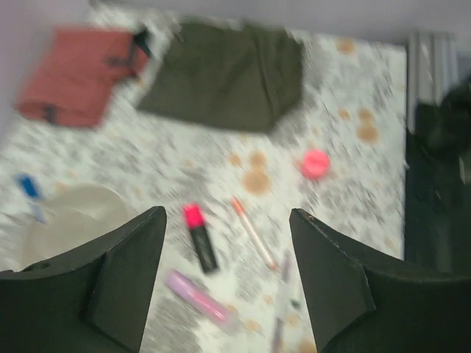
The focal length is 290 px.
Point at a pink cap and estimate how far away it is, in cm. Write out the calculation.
Location: (316, 162)
Endpoints: (315, 150), (315, 179)
Span in the image = 179 - 150 = 29 px
True span ~ 4.6 cm
Distance from the camera = focal length * true span / span in the image = 290 * 4.6 / 29 = 46.0 cm
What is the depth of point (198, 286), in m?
0.413
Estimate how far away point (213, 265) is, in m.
0.413
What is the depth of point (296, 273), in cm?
41.6
